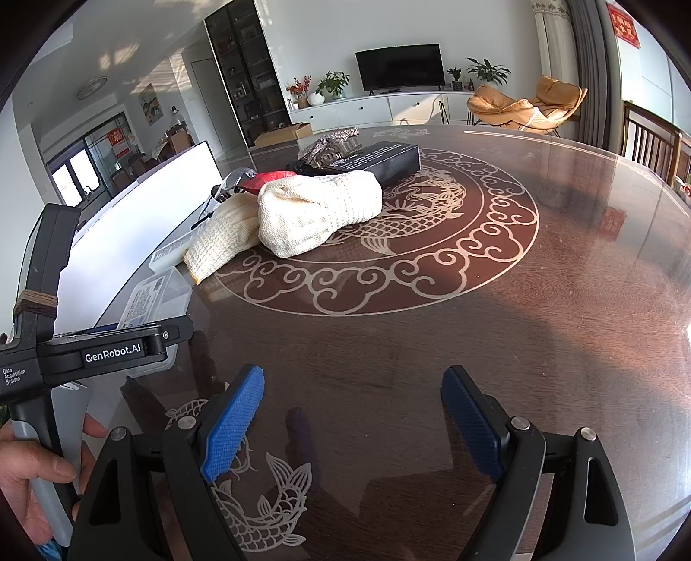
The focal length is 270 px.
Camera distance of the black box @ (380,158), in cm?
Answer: About 24.7cm.
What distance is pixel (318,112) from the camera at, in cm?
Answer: The camera is 245.0cm from pixel (318,112).
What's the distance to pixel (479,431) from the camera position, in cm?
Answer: About 7.1cm.
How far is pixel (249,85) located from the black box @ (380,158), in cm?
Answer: 352.7cm
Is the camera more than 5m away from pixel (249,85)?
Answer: no
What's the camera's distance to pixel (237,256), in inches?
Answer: Looks like 9.3in.
